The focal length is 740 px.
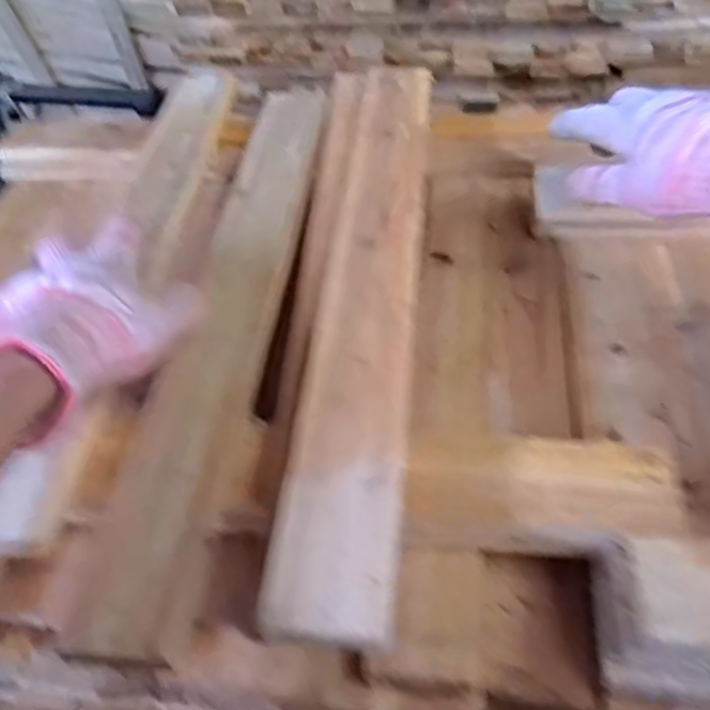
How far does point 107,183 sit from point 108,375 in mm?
341

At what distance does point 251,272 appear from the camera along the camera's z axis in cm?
48.4

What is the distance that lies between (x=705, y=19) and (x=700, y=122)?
1.521 feet

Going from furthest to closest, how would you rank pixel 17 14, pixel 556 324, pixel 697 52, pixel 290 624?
pixel 17 14, pixel 697 52, pixel 556 324, pixel 290 624

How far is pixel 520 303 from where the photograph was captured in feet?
1.687

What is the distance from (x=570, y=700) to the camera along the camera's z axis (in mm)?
350

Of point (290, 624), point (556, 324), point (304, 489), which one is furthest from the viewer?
point (556, 324)

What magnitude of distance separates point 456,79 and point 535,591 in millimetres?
662

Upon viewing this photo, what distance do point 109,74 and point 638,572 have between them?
1543 millimetres

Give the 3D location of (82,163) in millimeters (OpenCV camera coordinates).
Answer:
(-235, -166, 637)

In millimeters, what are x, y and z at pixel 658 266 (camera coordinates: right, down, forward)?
(219, -64, 531)

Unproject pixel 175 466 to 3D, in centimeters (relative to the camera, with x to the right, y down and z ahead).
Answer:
(-9.3, 5.8, 38.1)

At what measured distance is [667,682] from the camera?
1.110 ft

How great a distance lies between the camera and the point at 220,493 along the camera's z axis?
1.228 ft

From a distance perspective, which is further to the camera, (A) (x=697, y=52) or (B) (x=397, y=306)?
(A) (x=697, y=52)

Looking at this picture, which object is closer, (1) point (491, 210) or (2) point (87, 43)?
(1) point (491, 210)

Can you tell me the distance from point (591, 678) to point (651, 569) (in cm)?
6.3

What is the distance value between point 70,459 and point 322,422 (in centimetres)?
13.8

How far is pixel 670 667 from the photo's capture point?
339 mm

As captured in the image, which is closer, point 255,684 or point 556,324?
point 255,684

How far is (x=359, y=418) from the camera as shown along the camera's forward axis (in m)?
0.375

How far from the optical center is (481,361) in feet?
1.566

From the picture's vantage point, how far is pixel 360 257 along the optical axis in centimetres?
45.9
